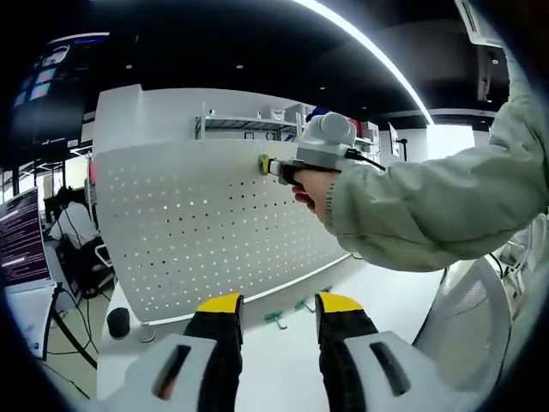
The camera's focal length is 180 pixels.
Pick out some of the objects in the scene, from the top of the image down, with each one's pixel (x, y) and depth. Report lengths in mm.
metal shelf rack: [203, 124]; 1904 mm
black monitor: [393, 133]; 1721 mm
white pegboard: [184, 225]; 301 mm

